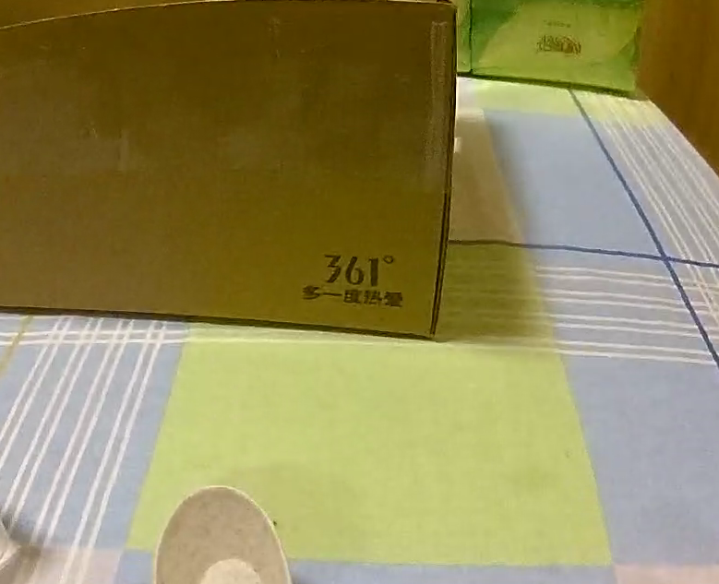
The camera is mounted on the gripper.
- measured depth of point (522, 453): 223 mm
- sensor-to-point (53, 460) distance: 211 mm
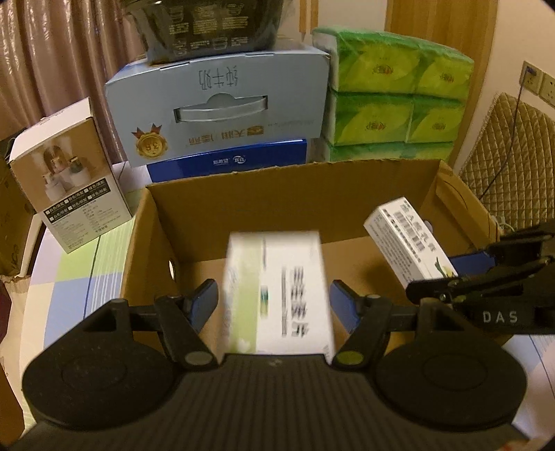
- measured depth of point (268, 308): 135 mm
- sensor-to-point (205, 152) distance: 326 mm
